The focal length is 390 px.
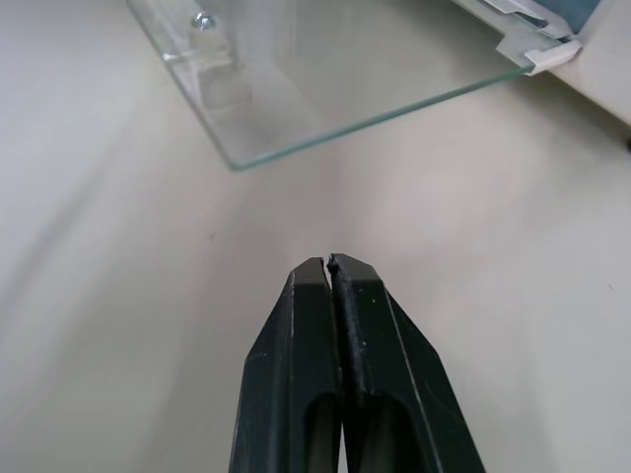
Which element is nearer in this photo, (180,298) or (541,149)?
(180,298)

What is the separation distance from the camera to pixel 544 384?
0.11 meters

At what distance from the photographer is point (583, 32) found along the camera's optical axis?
15.4 cm

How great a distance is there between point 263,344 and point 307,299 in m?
0.01

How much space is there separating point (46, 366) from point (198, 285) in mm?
48

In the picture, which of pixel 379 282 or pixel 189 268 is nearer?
pixel 379 282

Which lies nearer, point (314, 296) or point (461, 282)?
point (314, 296)

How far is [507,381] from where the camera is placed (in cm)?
11.1

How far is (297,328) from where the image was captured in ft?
0.21

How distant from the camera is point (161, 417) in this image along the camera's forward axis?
0.10 meters

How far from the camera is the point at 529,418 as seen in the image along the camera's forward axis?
105 millimetres

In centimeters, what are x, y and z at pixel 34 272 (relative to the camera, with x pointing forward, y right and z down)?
(12.8, -9.2, 1.2)

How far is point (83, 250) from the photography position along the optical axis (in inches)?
5.27

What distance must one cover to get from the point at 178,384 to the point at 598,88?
0.19 meters

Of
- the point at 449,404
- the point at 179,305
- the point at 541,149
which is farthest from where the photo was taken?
the point at 541,149

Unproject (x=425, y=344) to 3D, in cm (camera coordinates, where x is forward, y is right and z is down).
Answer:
(6.5, 1.9, 1.8)

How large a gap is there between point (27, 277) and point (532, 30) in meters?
0.22

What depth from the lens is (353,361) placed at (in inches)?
2.45

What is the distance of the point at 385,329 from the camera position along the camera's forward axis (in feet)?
0.21

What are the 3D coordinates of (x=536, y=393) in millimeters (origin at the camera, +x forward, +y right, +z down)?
(109, 64, 45)

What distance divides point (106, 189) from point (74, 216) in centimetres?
1.6

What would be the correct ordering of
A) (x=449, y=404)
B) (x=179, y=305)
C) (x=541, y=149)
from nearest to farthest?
(x=449, y=404)
(x=179, y=305)
(x=541, y=149)
